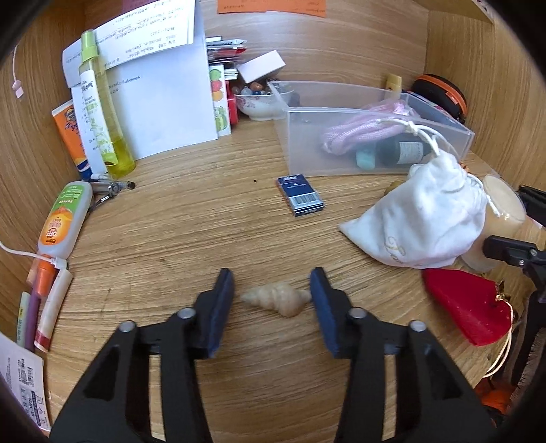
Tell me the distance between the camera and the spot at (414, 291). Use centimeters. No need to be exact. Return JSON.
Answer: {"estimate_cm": 12}
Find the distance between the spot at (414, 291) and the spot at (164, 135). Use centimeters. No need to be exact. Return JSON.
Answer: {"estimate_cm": 33}
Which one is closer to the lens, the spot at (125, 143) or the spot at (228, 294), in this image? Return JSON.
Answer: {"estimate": "spot at (228, 294)"}
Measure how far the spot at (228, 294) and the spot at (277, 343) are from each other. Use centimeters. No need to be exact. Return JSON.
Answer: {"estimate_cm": 4}
